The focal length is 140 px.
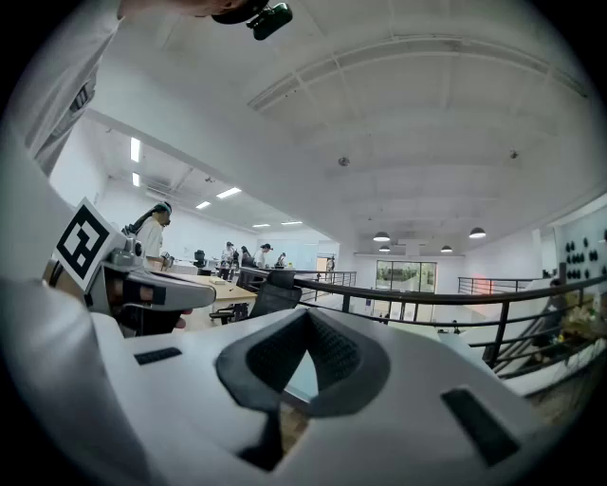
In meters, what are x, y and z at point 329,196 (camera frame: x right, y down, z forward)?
(0.625, -1.315, 4.125)

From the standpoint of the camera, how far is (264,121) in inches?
76.15

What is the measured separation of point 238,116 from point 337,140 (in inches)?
73.27

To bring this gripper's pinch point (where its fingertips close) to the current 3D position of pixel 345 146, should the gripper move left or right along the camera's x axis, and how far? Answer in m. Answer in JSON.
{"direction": "right", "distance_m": 0.781}

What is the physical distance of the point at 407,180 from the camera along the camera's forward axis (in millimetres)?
3265

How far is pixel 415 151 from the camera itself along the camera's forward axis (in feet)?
7.495

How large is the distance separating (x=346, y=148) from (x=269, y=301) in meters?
3.115

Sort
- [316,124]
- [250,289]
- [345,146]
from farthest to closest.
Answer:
1. [345,146]
2. [316,124]
3. [250,289]

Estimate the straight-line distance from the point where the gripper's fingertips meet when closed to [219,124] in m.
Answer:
2.333

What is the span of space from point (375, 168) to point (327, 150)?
1.275 metres

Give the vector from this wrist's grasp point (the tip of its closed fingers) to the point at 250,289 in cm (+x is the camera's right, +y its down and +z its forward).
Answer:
(-77.8, 62.5, 170.4)

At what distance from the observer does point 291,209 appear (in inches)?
114.02

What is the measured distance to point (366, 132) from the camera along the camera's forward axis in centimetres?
216.6

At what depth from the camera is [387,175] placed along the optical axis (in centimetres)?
325.4

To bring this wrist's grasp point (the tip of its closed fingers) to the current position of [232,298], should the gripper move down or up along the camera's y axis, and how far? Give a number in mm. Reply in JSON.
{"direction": "down", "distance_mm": 537}

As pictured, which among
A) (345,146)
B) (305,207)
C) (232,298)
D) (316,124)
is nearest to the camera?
(232,298)

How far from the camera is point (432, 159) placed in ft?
7.652

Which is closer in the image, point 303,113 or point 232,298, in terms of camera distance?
point 232,298

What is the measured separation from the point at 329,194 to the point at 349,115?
2338mm

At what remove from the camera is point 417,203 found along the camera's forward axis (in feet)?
13.312

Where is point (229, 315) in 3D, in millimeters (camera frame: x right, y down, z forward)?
(-709, 673, 1094)

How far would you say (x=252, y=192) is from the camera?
2.152 metres

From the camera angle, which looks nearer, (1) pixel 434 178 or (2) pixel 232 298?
(2) pixel 232 298

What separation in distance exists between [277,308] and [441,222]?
6.907 metres

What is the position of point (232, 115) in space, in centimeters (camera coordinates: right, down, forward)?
(-106.5, -175.7, 148.8)

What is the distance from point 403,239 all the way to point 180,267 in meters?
8.186

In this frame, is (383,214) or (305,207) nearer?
(305,207)
